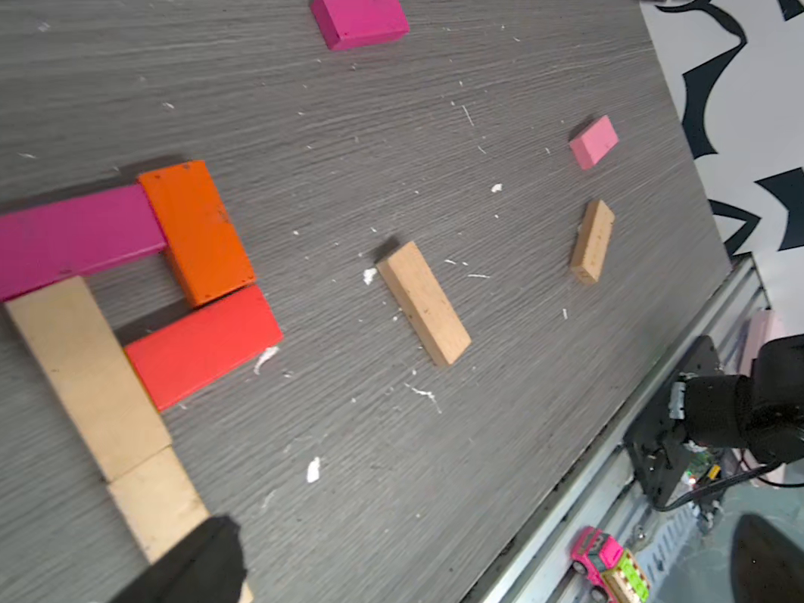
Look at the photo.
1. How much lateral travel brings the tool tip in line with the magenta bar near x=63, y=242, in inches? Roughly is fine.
6 inches left.
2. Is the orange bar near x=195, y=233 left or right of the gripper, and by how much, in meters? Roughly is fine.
0.13 meters left.
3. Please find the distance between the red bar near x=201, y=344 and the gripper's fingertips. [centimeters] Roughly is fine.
Approximately 18 centimeters.
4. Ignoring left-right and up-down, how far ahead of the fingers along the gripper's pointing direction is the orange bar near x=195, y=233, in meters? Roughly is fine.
Approximately 0.15 meters.
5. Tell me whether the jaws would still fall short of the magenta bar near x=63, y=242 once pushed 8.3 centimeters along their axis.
Yes.
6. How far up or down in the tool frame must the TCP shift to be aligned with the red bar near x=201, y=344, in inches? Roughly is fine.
2 inches down.
